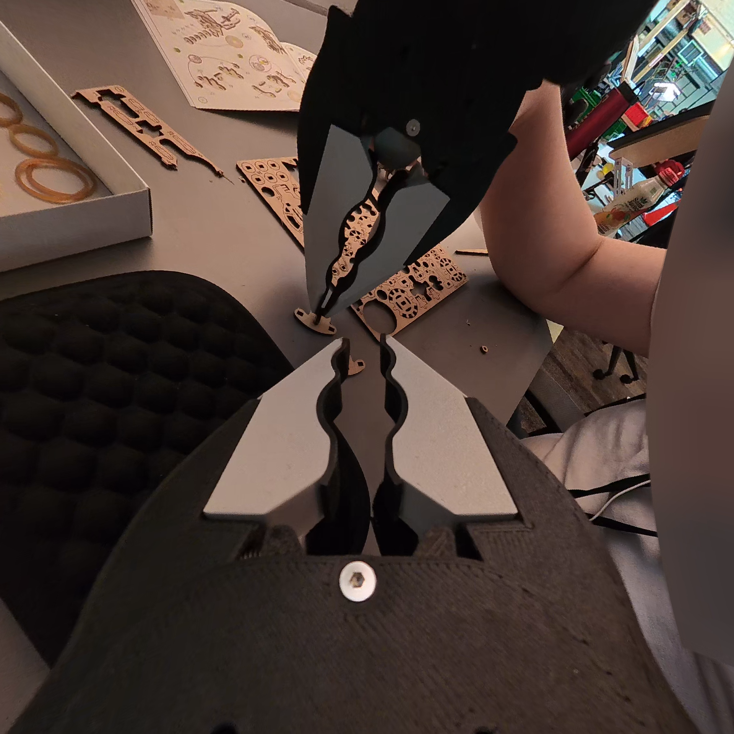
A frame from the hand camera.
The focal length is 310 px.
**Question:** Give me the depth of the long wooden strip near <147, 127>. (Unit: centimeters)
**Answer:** 21.3 cm.

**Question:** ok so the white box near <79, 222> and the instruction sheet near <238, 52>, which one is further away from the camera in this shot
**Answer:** The instruction sheet.

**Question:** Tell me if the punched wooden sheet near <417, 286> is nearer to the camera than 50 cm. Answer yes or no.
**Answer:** Yes.

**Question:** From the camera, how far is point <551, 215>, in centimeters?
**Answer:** 28.2 cm.

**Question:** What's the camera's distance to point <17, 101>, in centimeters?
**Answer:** 17.2 cm.

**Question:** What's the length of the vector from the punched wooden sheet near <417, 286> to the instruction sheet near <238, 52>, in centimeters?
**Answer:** 27.2 cm.

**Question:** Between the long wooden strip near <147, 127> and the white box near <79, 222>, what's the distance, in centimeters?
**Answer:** 12.3 cm.

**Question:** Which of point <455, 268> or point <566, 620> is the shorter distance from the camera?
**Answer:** Point <566, 620>.

